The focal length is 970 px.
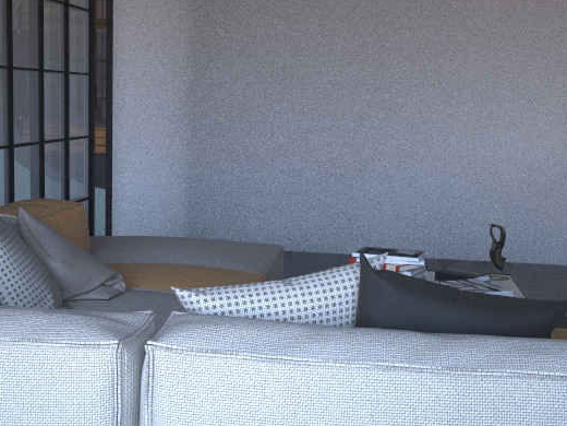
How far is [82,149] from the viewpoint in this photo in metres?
5.84

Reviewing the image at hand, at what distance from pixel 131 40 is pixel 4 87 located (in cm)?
241

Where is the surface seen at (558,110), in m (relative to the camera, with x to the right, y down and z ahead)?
(1.89, -0.70, 6.68)

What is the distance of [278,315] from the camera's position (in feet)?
6.70

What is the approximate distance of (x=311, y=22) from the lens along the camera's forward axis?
6.78 metres

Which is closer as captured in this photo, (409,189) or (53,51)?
(53,51)

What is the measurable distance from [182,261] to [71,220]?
1.84 feet

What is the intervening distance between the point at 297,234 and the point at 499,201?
1.45 m

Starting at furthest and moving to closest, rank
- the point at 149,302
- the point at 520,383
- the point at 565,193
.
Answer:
the point at 565,193
the point at 149,302
the point at 520,383

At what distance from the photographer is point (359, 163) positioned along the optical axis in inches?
270

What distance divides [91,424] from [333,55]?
5280 mm

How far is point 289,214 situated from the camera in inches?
274

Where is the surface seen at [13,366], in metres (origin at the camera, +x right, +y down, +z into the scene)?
(-0.50, 0.29, 1.79)

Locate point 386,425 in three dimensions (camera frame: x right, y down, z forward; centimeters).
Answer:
(18, 38, 171)

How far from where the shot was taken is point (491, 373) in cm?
171

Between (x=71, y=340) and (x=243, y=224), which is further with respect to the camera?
(x=243, y=224)

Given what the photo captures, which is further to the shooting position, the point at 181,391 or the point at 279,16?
the point at 279,16

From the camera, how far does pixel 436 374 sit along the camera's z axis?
1723mm

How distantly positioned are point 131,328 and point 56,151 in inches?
144

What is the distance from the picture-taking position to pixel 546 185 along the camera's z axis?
6.75 metres

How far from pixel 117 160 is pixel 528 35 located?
3.01 m

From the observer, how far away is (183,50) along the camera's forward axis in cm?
690

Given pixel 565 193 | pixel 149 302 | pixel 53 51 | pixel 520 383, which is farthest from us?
pixel 565 193
